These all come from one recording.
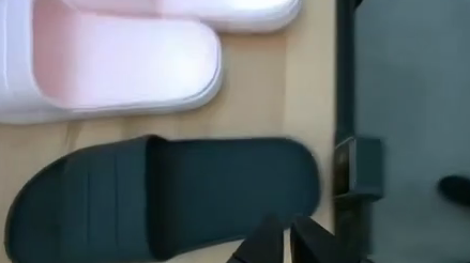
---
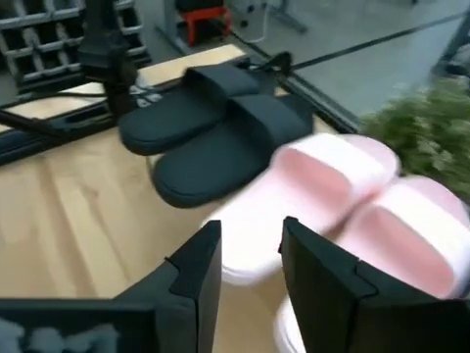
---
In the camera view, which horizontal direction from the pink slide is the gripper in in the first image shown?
Right.
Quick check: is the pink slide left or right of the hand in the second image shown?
Right.
